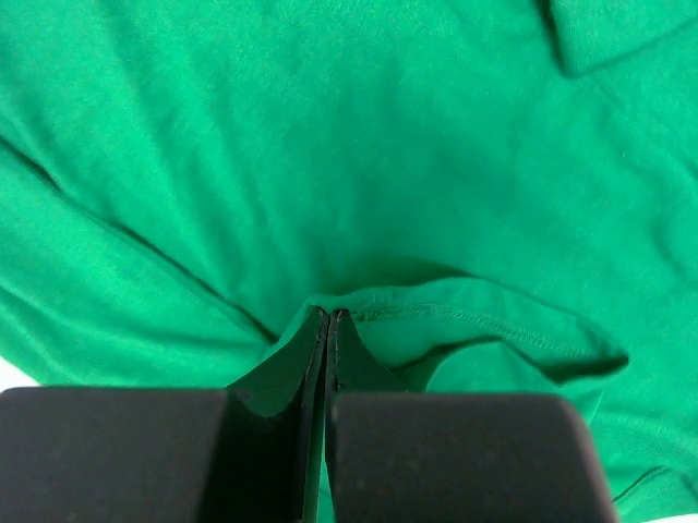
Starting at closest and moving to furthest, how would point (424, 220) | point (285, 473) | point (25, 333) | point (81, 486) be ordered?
point (81, 486)
point (285, 473)
point (424, 220)
point (25, 333)

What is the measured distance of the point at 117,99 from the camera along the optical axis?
16.9cm

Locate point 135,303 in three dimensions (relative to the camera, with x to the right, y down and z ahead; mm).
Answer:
(-104, 17, 206)

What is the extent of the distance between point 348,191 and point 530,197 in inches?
2.79

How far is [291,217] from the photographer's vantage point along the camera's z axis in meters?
0.181

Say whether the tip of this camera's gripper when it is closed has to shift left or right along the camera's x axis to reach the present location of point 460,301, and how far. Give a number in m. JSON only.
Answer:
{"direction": "right", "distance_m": 0.054}

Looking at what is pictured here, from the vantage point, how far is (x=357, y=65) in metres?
0.153

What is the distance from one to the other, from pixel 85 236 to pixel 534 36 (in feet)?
0.664

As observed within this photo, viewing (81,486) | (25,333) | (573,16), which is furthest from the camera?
(25,333)

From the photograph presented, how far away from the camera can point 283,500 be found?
0.198ft

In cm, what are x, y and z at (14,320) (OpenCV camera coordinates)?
(-16.9, 2.7, 21.3)

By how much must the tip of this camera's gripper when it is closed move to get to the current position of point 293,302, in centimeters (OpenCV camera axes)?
(-1.9, -0.1, 4.8)

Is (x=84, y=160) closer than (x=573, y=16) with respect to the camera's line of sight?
No

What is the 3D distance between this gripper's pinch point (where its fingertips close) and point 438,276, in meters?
0.057

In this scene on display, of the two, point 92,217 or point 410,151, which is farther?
point 92,217

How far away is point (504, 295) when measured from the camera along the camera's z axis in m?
0.181

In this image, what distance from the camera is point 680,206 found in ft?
0.515

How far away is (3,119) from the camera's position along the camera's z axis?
0.593 feet

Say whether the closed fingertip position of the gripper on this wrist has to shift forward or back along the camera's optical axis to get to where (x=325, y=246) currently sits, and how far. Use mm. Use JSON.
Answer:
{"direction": "forward", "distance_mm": 35}

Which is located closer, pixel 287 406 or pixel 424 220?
pixel 287 406

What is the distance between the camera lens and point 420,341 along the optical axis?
19.4 centimetres

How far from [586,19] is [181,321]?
0.203m

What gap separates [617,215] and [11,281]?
0.271 metres

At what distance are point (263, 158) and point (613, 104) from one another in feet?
0.427

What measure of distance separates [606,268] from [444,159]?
3.14 inches

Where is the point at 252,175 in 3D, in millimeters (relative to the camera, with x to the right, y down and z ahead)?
(-40, -38, 176)

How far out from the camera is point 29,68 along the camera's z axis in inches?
6.67
